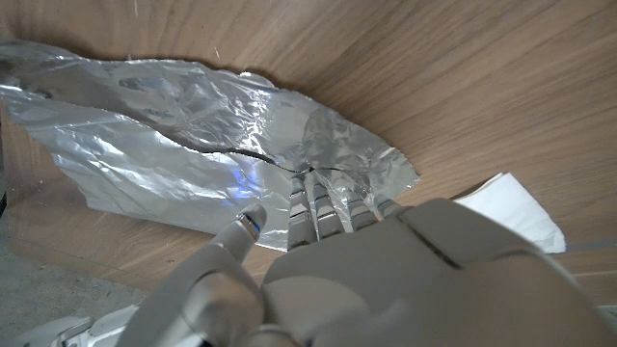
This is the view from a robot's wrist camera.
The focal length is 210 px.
**Question:** At what distance from the camera does the napkin seen at 510,207 appear in cm?
**Answer:** Roughly 18.8 cm.

**Question:** At what distance from the camera does the foil seen at 183,145 appear in cm?
**Answer:** Roughly 18.3 cm.

**Question:** At what distance from the camera does pixel 234,155 appear in cm?
**Answer:** Roughly 18.0 cm.

**Question:** At what distance from the camera does pixel 103,325 appear in cm?
**Answer:** Roughly 15.4 cm.

**Question:** At what distance from the camera does pixel 556,153 appear in cm?
**Answer:** Roughly 15.3 cm.

**Question:** At what distance from the camera does pixel 289,86 appear in cm?
**Answer:** Roughly 14.2 cm.

**Question:** Looking at this photo, what's the depth of pixel 63,139 in cm?
**Answer:** Roughly 17.8 cm from the viewpoint.

